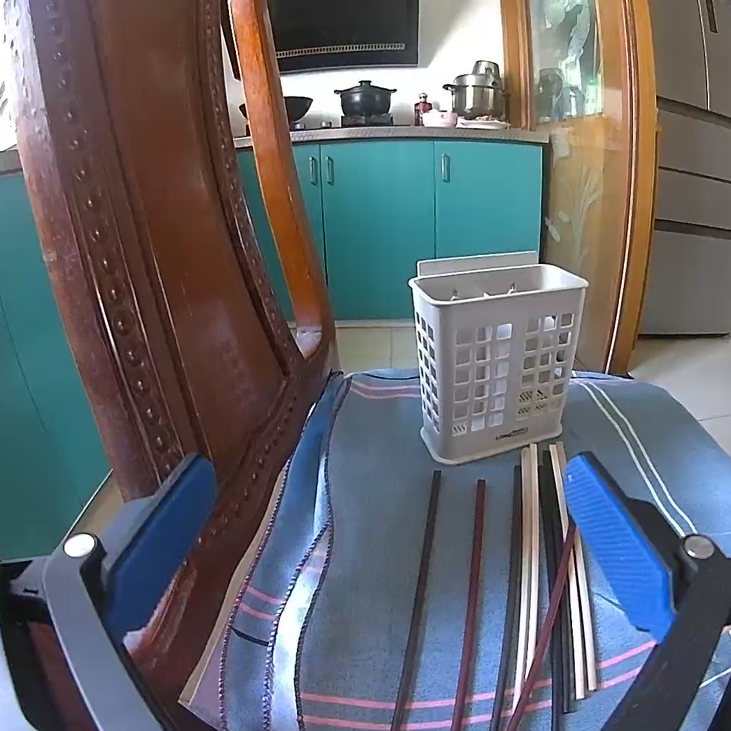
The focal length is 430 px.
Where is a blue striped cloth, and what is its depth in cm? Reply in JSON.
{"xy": [651, 431], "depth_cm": 36.1}
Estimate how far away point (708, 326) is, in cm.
150.8
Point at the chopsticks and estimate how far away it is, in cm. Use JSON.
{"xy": [531, 593], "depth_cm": 23.0}
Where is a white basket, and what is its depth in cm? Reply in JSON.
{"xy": [493, 367], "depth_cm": 33.7}
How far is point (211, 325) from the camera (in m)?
0.23
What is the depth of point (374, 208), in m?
1.54
